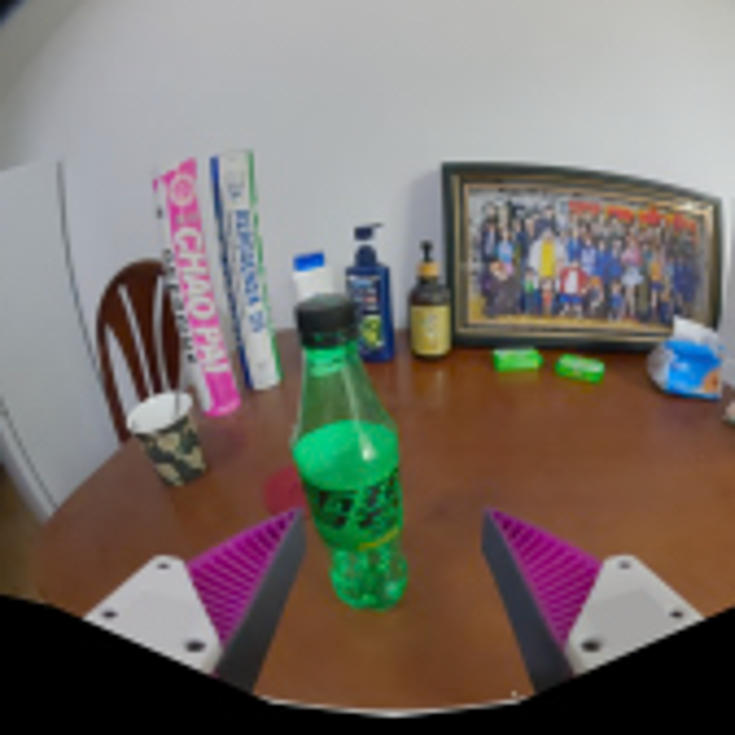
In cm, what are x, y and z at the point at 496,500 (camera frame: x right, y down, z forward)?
(13.4, 14.0, 36.9)

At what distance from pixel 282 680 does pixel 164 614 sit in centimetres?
22.6

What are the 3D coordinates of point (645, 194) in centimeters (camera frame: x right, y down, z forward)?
(52.7, -33.8, 53.2)

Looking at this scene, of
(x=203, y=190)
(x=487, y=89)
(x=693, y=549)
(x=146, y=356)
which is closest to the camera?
(x=693, y=549)

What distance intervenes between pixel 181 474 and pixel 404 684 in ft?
1.16

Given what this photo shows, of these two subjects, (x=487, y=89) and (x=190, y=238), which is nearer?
(x=190, y=238)

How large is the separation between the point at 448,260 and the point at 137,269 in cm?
74.4

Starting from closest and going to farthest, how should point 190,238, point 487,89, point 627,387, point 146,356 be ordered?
point 190,238 → point 627,387 → point 487,89 → point 146,356

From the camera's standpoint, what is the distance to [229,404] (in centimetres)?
58.4

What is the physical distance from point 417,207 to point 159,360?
728mm

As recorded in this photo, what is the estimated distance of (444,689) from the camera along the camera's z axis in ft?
0.64

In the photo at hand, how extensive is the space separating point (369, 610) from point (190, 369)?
0.44 metres

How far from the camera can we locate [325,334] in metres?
0.18

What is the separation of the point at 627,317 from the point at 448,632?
66.1 centimetres

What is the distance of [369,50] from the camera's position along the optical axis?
0.58 m

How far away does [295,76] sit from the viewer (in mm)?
640

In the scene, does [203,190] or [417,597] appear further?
[203,190]

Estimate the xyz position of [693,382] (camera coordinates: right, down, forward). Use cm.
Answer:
(53.9, 2.4, 46.2)

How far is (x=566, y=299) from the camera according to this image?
0.65 metres

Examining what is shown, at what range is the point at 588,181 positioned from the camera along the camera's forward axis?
559 mm

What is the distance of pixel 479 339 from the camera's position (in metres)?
0.71

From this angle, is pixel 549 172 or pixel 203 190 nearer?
pixel 549 172

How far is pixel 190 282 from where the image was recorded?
48.7cm
